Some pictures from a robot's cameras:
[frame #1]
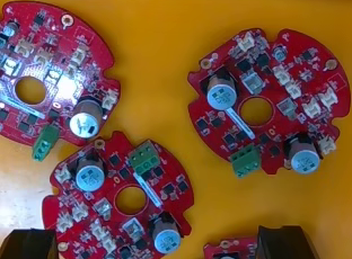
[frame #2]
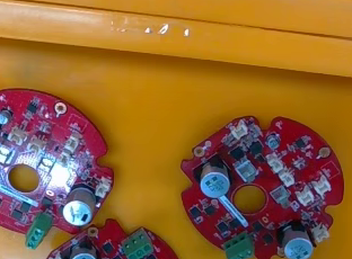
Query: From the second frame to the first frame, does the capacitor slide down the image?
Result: no
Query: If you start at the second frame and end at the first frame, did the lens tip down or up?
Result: down
